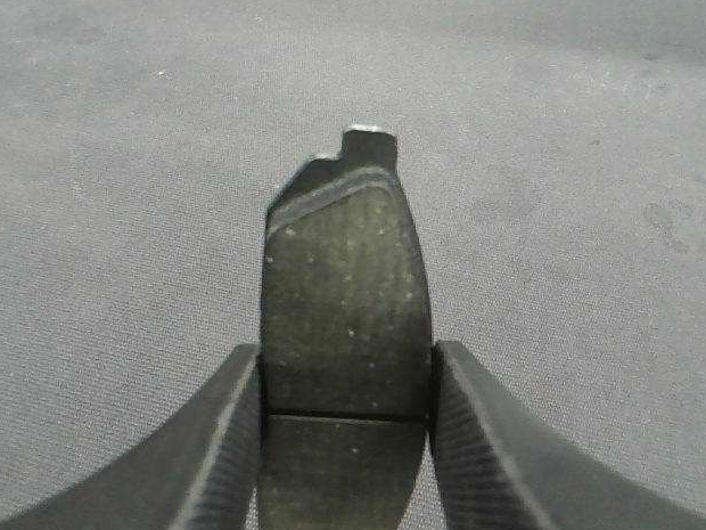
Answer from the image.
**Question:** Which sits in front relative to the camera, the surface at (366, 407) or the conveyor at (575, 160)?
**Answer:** the surface at (366, 407)

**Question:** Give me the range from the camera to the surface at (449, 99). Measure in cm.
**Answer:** 48.5 cm

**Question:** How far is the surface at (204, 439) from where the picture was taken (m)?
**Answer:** 0.081 m

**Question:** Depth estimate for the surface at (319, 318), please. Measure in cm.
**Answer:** 10.7 cm

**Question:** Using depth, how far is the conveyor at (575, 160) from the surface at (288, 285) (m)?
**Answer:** 0.389 m

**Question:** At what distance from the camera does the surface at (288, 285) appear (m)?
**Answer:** 0.105 m

